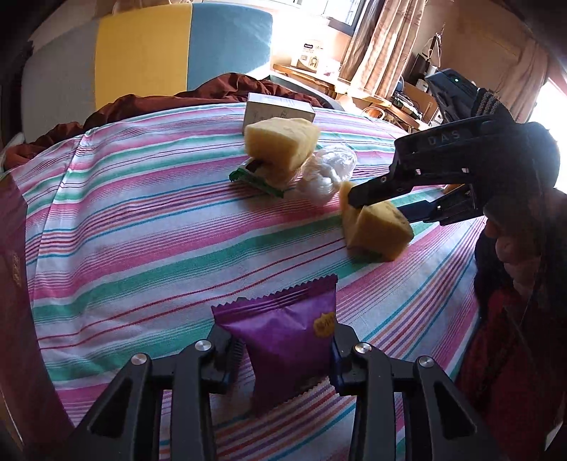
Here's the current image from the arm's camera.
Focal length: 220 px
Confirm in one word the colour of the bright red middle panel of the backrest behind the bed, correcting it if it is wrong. Yellow
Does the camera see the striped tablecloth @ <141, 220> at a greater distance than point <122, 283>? Yes
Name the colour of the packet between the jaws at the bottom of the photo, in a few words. Purple
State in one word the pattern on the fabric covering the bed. Stripes
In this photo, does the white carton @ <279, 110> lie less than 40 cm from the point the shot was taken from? Yes
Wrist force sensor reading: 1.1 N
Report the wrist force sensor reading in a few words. 1.1 N
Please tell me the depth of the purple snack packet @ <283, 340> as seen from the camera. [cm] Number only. 8.1
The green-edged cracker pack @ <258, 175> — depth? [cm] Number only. 19.4
